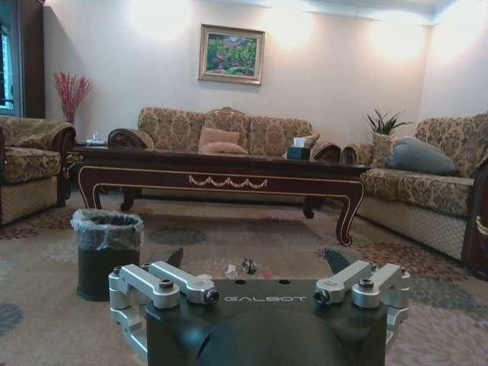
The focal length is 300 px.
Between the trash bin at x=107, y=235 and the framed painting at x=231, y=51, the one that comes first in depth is the trash bin.
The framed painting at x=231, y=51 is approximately 0.78 meters in width.
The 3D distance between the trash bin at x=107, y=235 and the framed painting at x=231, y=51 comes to 3.27 meters.
